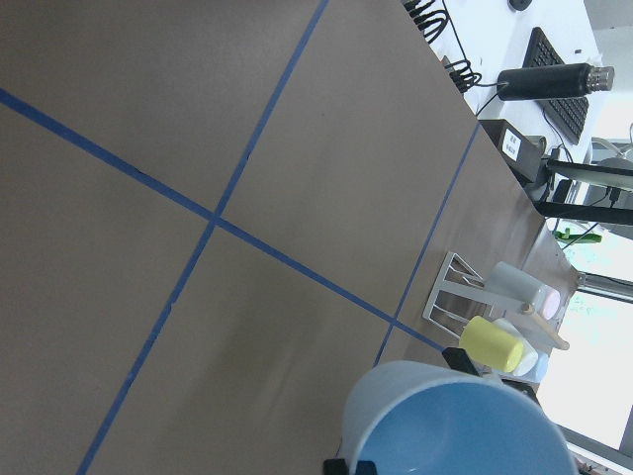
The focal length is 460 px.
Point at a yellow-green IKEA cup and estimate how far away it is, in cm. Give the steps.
Location: (487, 343)
Opposite edges: (481, 363), (501, 329)
Size in the image = sqrt((501 - 481)**2 + (363 - 329)**2) = 39 px
Physical size ~ 6.5 cm
Distance = focal length * physical size / size in the image = 460 * 6.5 / 39 = 76.7 cm
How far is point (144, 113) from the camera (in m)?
0.436
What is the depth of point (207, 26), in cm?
46.2
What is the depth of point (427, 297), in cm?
83.0
